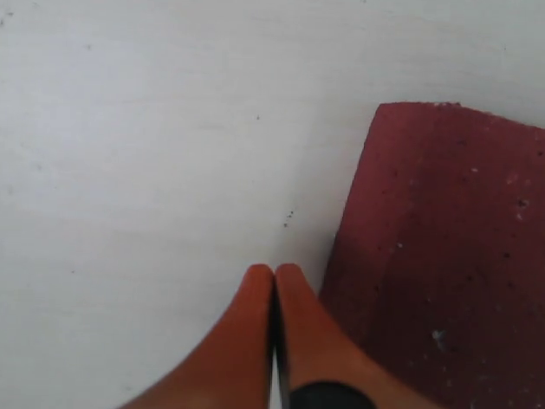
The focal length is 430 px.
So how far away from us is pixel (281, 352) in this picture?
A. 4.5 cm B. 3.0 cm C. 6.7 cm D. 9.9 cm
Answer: D
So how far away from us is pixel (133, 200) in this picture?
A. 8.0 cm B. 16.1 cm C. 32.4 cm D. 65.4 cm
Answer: B
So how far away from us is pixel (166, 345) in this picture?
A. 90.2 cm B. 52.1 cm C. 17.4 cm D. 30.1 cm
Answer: C
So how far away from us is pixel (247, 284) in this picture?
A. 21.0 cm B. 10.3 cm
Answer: B
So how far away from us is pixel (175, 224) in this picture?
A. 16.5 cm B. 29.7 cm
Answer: A
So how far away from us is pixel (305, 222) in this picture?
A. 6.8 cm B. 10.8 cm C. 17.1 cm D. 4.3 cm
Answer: C
